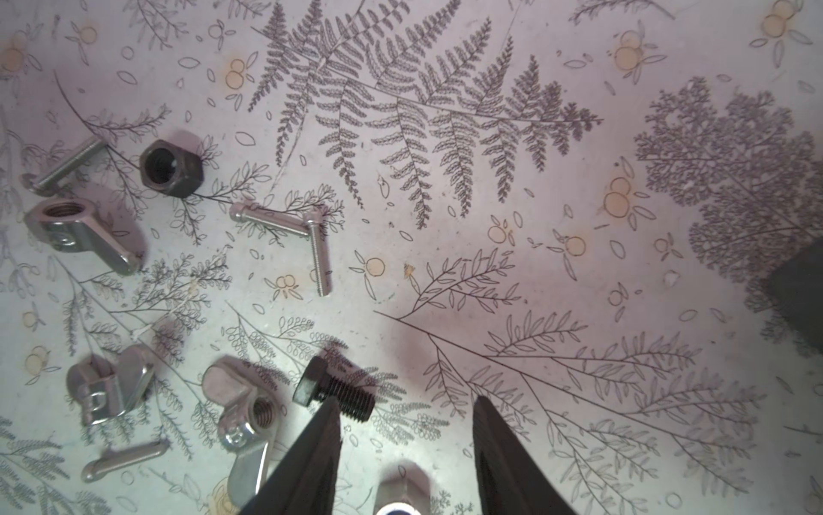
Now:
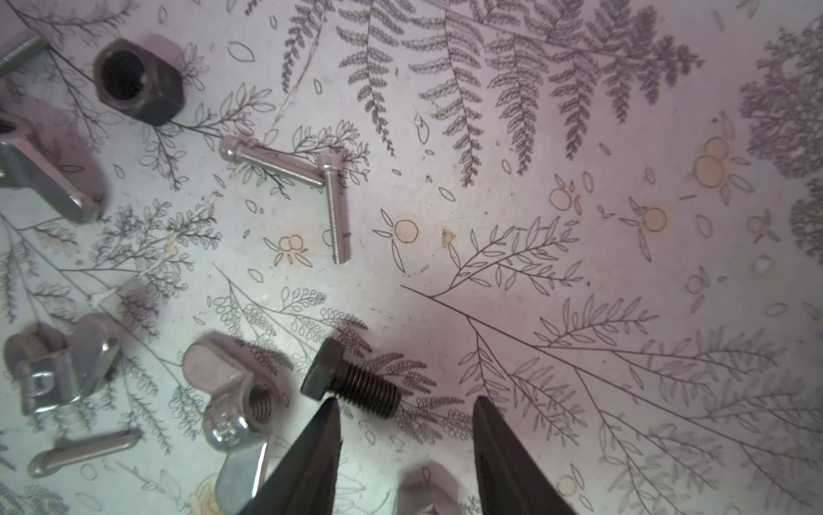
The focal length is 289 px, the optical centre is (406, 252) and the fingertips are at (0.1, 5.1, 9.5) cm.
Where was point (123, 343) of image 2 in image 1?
[157, 368]
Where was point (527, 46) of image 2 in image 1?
[461, 119]
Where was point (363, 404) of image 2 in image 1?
[346, 412]
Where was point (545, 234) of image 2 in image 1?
[487, 263]
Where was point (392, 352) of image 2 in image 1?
[369, 366]
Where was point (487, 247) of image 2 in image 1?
[441, 276]
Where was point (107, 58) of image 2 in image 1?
[149, 154]
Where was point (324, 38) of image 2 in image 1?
[307, 124]
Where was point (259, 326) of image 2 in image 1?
[262, 350]
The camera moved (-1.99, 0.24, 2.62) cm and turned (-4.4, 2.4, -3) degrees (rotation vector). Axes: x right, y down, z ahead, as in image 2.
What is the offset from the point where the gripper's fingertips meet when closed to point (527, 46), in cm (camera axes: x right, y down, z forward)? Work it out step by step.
Same point in image 1: (461, 119)
Lens distortion: small
Corrected for the turn = (461, 119) rotated by (4.4, -2.4, 3) degrees = (458, 95)
Parallax in x = 458 - 527 = -69 px
Pixels from centre = 458 - 406 = 52 px
Depth = (focal length · move right - pixels from centre · move ahead) / parallax = (289 · (-1.99) - 52 · 2.62) / (-69) = (-575.11 - 136.24) / (-69) = -711.35 / (-69) = 10.3 cm
Right of the camera ≈ 4.3 cm
Down from the camera ≈ -6.8 cm
Offset = (right, down, depth) - fingertips = (4.3, -6.8, 10.3) - (0.1, 5.1, 9.5) = (4.2, -11.9, 0.8) cm
Between the fingers? no
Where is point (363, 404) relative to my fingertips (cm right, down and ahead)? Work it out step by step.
Same point in image 1: (346, 412)
Lens distortion: small
Corrected for the turn = (346, 412) rotated by (4.4, -2.4, 3) degrees = (328, 382)
Parallax in x = 328 - 363 = -35 px
Pixels from centre = 328 - 406 = -78 px
Depth = (focal length · move right - pixels from centre · move ahead) / parallax = (289 · (-1.99) - (-78) · 2.62) / (-35) = (-575.11 - (-204.36)) / (-35) = -370.75 / (-35) = 10.6 cm
Right of the camera ≈ -1.6 cm
Down from the camera ≈ 5.2 cm
Offset = (right, down, depth) - fingertips = (-1.6, 5.2, 10.6) - (0.1, 5.1, 9.5) = (-1.7, 0.1, 1.1) cm
Between the fingers? maybe
